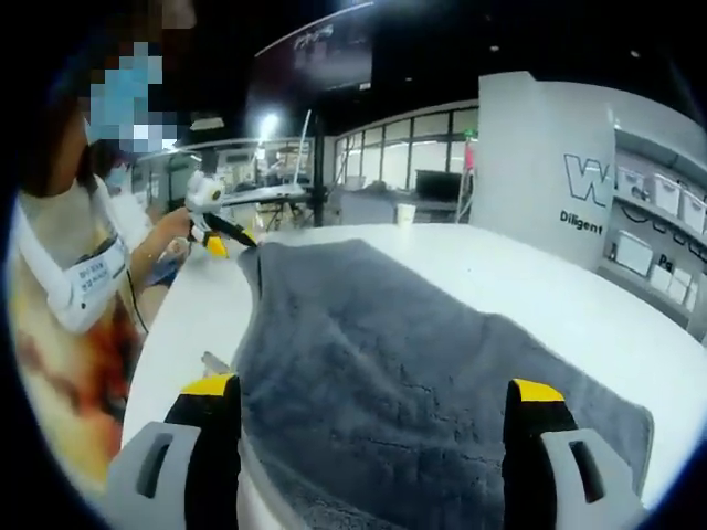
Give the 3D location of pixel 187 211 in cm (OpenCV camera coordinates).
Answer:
(-36.9, -13.2, 36.5)

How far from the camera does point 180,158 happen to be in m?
3.647

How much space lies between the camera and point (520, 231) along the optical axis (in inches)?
87.91

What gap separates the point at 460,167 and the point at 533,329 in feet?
12.826

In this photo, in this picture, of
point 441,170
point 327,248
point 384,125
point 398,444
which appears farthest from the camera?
point 384,125

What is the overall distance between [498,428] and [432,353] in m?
0.108

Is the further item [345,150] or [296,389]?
[345,150]

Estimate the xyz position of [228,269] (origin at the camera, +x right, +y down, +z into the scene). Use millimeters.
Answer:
(-276, -11, 409)

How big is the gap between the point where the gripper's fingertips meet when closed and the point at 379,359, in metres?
0.095

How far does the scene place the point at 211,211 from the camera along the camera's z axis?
39.8cm

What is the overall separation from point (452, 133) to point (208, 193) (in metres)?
4.190

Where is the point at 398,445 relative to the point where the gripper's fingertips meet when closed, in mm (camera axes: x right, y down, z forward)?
(11, 66, 6)

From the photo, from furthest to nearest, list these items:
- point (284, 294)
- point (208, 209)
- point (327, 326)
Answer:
point (208, 209)
point (284, 294)
point (327, 326)

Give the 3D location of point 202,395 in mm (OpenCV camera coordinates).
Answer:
(-71, 52, 73)

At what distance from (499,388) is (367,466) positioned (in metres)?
0.140

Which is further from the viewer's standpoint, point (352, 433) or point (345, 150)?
point (345, 150)

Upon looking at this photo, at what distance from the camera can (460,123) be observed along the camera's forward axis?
10.299 ft

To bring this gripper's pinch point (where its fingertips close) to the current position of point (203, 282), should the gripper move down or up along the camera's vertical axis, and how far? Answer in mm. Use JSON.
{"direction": "up", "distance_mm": 43}

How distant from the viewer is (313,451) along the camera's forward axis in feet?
0.411

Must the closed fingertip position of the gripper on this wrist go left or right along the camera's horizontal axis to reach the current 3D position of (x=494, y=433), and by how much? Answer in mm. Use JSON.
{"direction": "right", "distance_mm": 89}

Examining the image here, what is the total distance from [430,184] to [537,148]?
217.2cm

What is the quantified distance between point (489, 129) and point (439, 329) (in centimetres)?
296.4

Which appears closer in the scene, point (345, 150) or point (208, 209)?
point (208, 209)

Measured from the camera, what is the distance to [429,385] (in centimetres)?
18.8

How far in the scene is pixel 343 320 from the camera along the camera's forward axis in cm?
27.7

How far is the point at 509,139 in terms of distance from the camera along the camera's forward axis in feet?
6.550

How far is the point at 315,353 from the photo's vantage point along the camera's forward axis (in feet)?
0.719
